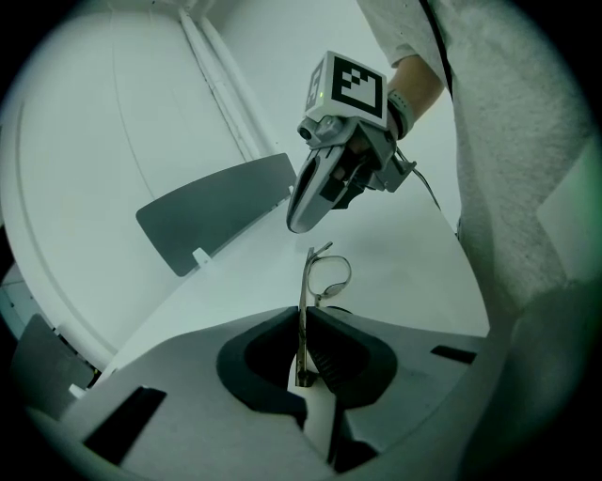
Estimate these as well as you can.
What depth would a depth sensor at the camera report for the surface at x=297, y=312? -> 0.102 m from the camera.
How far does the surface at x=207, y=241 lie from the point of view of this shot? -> Maybe 0.429 m.
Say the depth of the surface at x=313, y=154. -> Somewhere near 0.171 m.
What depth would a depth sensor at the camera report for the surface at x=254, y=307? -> Approximately 0.172 m.
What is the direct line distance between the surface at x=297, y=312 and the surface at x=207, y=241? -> That's roughly 0.454 m.
